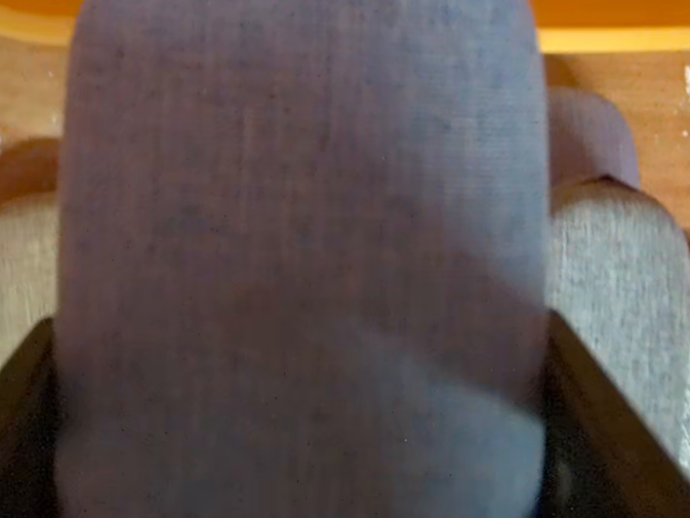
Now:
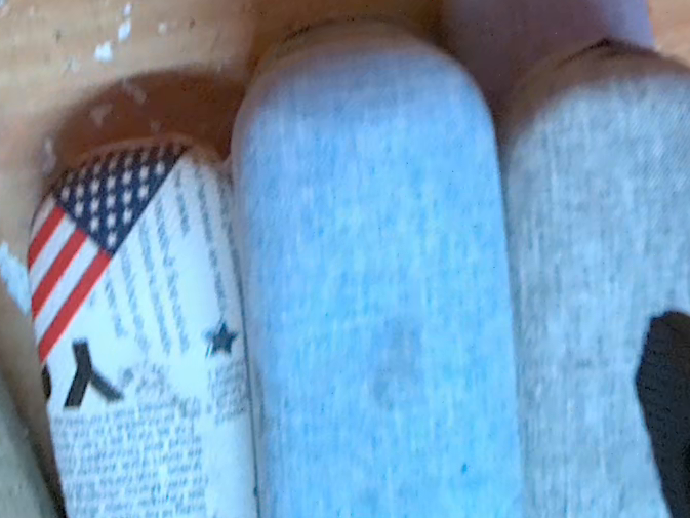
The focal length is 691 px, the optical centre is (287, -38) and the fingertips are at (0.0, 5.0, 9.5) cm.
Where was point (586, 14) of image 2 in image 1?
[594, 161]
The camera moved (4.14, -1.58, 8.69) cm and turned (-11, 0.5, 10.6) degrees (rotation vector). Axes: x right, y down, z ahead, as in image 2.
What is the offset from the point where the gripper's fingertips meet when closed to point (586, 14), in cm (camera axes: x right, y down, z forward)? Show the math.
Match in image 1: (594, 161)
Lens distortion: small, but non-square pixels can throw off triangulation
Estimated depth ≈ 19.8 cm
Right of the camera = (x − centre x) × depth / focal length = (586 − 287) × 19.8 / 691 = 8.6 cm
Down from the camera = (y − centre y) × depth / focal length = (14 − (-38)) × 19.8 / 691 = 1.5 cm
Offset = (right, down, depth) − fingertips = (8.6, 1.5, 19.8) − (0.0, 5.0, 9.5) = (8.6, -3.5, 10.3) cm
Between the fingers? no
